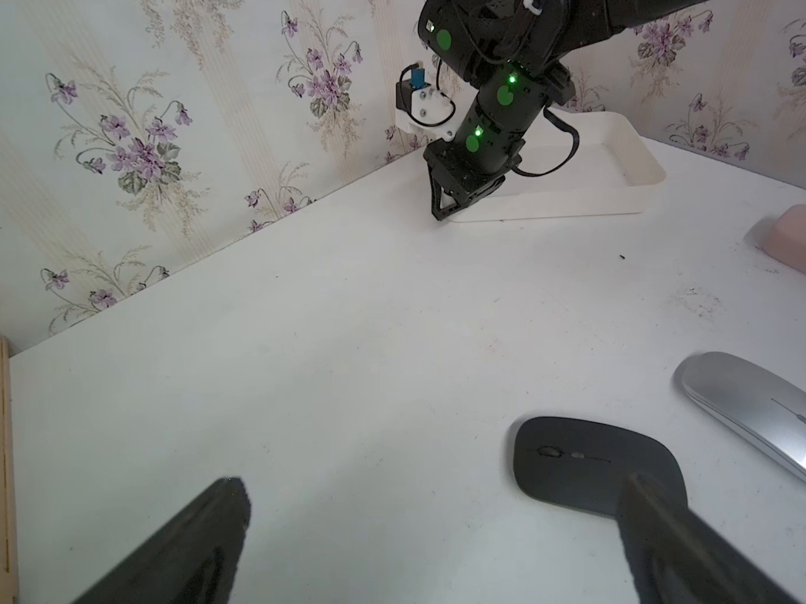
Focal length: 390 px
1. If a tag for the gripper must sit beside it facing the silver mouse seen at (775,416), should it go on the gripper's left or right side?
right
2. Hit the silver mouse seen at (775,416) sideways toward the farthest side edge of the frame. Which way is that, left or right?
left
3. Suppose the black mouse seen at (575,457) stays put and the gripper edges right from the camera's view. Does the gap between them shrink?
yes
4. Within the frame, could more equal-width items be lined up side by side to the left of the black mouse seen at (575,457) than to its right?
yes
